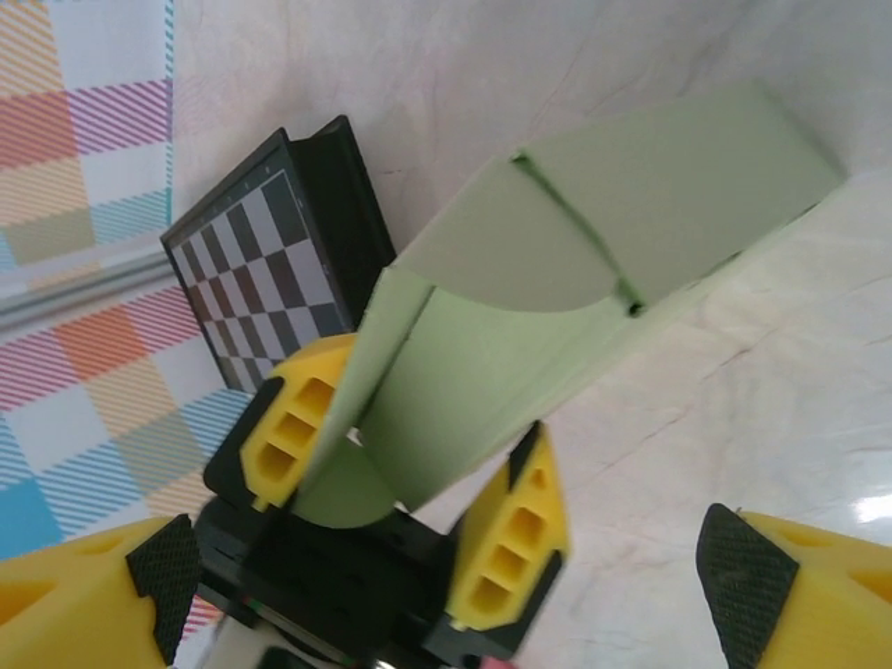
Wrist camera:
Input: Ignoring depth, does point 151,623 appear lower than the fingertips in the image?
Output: Yes.
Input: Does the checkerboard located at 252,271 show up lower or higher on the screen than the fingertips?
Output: In the image, the checkerboard located at 252,271 appears higher than the fingertips.
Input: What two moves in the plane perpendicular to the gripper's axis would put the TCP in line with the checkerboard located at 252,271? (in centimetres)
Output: Go 14.3 centimetres left and 6.4 centimetres down.
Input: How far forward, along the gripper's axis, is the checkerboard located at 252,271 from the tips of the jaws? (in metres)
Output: Something like 0.320 metres.
